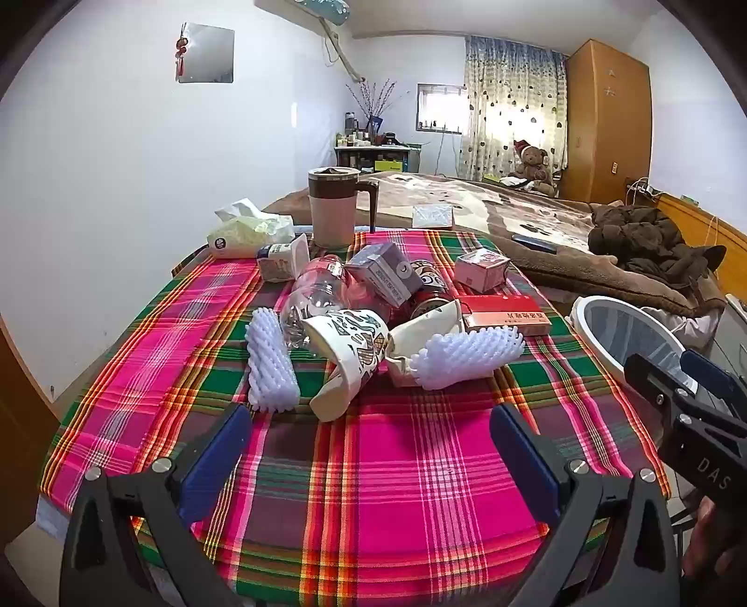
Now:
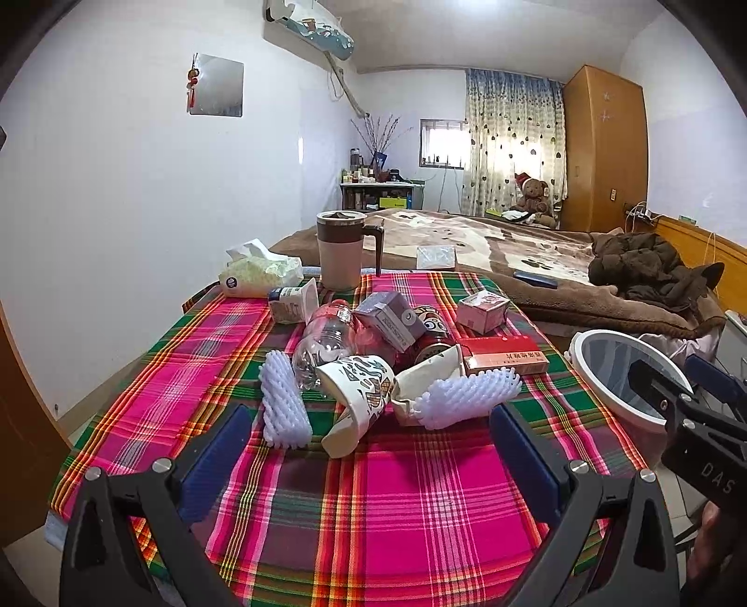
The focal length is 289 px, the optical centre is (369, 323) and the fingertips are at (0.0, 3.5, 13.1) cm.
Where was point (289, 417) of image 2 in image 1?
[275, 377]
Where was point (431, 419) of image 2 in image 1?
[428, 378]
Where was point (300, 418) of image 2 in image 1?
[287, 378]
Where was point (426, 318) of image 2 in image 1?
[422, 272]
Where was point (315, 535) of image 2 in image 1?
[303, 508]
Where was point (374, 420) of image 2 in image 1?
[366, 380]
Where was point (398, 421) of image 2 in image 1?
[393, 381]
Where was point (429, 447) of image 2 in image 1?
[426, 410]
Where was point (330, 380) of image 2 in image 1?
[318, 334]
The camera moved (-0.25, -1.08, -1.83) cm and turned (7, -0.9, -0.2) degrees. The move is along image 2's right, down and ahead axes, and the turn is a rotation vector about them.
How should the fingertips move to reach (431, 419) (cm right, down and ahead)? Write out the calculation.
In image 1: (428, 378)
Lens distortion: small
With the camera's turn undone = (428, 378) rotated by (-7, 0.9, 0.2) degrees = (434, 416)
Disparity in x = 434 - 431 = 3 px, too small to triangulate
Estimated depth ≈ 19.9 cm
Right of the camera ≈ 4.5 cm
Down from the camera ≈ 7.0 cm
Offset = (right, down, depth) - fingertips = (4.5, 7.0, 19.9) - (0.0, 3.5, 13.1) = (4.5, 3.5, 6.8) cm
Between the fingers? no
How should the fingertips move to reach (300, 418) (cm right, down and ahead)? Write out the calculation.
In image 1: (287, 378)
Lens distortion: too large to triangulate
Estimated depth ≈ 21.6 cm
Right of the camera ≈ -5.5 cm
Down from the camera ≈ 7.6 cm
Offset = (right, down, depth) - fingertips = (-5.5, 7.6, 21.6) - (0.0, 3.5, 13.1) = (-5.5, 4.1, 8.5) cm
Between the fingers? no
